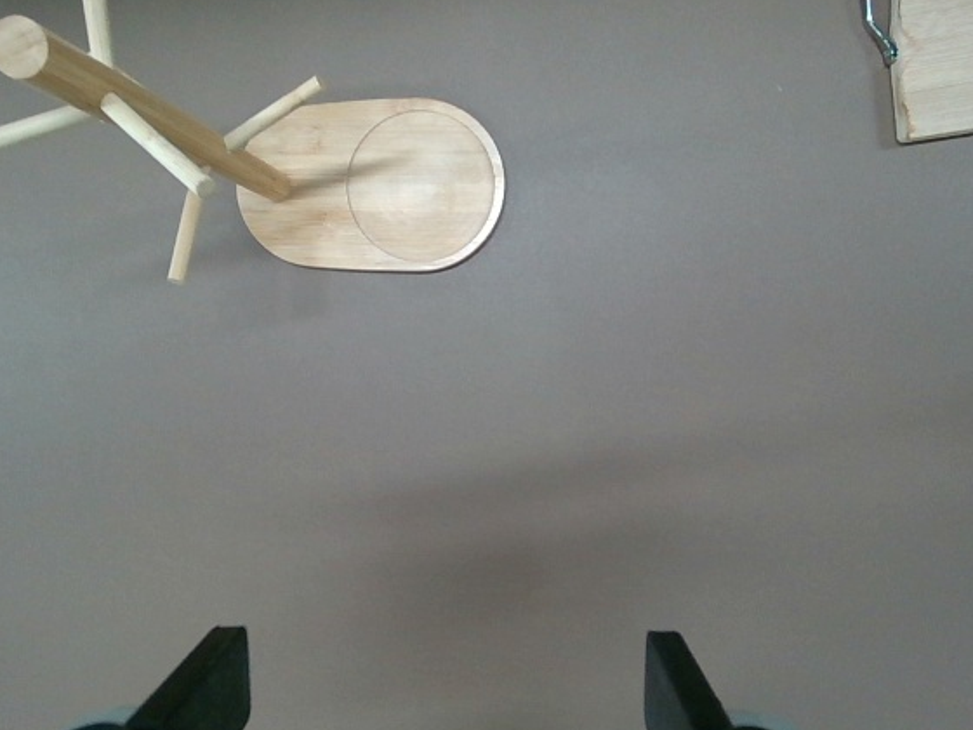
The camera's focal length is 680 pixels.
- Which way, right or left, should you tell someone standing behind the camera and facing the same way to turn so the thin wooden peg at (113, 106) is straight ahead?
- Left.
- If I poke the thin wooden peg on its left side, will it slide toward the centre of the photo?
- Yes.
